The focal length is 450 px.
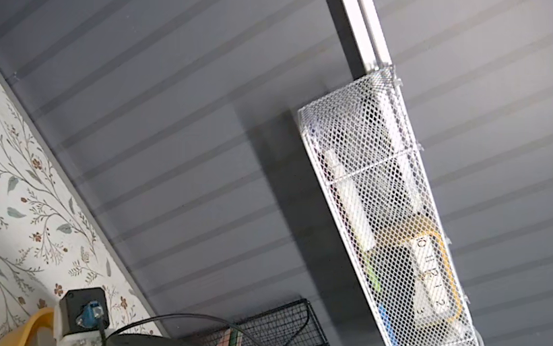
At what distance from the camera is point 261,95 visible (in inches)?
25.69

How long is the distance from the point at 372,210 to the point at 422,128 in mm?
138

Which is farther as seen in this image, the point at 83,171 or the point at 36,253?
the point at 83,171

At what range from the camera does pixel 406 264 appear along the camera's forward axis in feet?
2.011

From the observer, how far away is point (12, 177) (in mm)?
538

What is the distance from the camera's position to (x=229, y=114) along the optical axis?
66.1 centimetres

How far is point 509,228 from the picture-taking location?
712 millimetres

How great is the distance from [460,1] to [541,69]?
0.127 meters

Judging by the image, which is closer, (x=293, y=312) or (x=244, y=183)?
(x=244, y=183)

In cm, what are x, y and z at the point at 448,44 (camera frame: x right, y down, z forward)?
(19.6, -13.7, 62.9)

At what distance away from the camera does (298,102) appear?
65.6cm

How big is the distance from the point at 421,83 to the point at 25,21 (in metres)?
0.538

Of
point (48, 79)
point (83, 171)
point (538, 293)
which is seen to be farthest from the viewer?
point (538, 293)

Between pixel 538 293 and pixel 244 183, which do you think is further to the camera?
pixel 538 293

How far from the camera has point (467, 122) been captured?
2.171 feet

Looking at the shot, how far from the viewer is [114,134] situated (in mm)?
671

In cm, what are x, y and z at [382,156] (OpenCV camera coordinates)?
(11.9, -1.4, 59.0)

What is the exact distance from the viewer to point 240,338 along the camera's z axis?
73.0cm

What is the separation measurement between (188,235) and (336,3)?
0.373m

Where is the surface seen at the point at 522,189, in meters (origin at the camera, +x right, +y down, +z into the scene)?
(0.316, 0.028, 0.692)

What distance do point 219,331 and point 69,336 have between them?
1.670 feet

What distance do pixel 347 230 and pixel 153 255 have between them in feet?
1.113

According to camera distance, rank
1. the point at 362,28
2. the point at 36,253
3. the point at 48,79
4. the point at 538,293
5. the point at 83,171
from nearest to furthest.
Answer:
the point at 36,253, the point at 362,28, the point at 48,79, the point at 83,171, the point at 538,293
